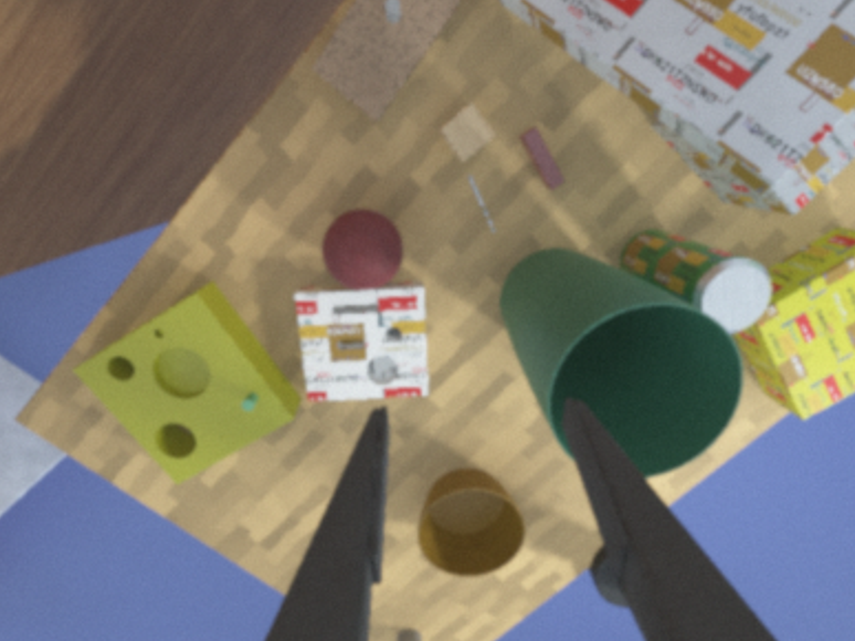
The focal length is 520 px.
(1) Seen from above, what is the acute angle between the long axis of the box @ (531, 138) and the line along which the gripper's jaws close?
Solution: Roughly 60 deg
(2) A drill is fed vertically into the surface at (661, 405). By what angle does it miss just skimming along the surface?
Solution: Roughly 1 deg
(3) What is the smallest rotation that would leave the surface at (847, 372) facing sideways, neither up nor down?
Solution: Roughly 90 deg
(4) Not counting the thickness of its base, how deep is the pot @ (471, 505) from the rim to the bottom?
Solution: Roughly 0.048 m
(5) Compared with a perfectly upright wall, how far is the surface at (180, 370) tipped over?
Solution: Roughly 90 deg
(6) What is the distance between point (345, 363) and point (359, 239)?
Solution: Roughly 0.129 m
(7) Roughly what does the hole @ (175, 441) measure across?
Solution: Roughly 0.037 m
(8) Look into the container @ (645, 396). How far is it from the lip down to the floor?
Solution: Roughly 0.196 m
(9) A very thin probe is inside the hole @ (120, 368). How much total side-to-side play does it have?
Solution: Roughly 0.023 m
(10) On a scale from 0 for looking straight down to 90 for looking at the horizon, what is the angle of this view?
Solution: Roughly 19 deg
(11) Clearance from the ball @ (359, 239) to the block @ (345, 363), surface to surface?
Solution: Roughly 0.006 m
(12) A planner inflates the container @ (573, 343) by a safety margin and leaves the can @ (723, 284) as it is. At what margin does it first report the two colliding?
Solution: Roughly 0.011 m
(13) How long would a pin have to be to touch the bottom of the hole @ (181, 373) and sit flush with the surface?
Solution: Roughly 0.012 m
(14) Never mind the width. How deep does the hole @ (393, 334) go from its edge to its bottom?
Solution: Roughly 0.017 m
